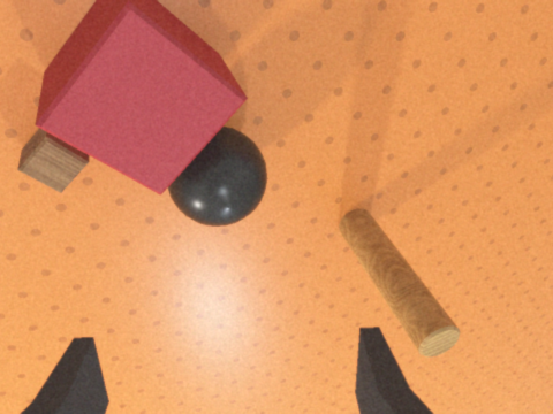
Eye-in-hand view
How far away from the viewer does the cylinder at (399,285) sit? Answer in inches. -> 9 in.
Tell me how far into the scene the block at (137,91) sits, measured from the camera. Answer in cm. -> 14 cm.
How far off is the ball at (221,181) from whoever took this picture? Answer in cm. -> 18 cm.
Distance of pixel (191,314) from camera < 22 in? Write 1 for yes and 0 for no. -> 1
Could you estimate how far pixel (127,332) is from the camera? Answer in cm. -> 28 cm.
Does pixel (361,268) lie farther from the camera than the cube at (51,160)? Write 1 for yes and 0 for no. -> 1
